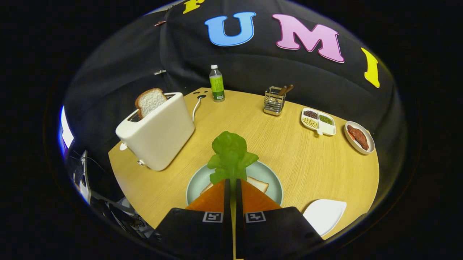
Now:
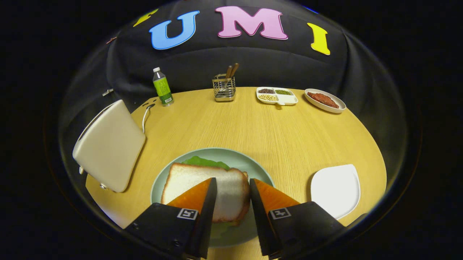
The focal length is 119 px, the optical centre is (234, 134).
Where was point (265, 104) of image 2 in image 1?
[306, 128]
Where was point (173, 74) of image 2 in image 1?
[228, 72]
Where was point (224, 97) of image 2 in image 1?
[272, 110]
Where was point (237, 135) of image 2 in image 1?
[273, 151]
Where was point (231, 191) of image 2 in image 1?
hidden
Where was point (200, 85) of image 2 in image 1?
[251, 89]
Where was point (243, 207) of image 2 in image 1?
hidden
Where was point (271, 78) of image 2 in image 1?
[319, 99]
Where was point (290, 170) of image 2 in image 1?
[299, 192]
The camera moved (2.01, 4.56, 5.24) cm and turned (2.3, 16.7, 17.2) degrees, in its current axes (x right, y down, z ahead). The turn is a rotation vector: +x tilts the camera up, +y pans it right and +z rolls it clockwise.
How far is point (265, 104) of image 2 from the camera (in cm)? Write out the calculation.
In image 1: (306, 128)
Lens distortion: too large to triangulate
Estimated depth ≈ 39.2 cm
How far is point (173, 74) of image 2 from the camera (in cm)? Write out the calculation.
In image 1: (228, 72)
Lens distortion: too large to triangulate
Estimated depth ≈ 51.3 cm
